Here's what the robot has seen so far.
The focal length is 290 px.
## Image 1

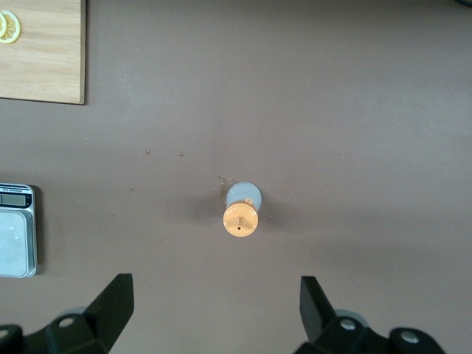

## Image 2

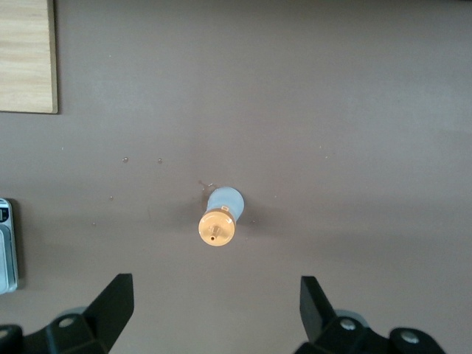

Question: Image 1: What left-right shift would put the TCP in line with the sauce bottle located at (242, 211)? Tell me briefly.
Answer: Estimate: 0.020 m to the right.

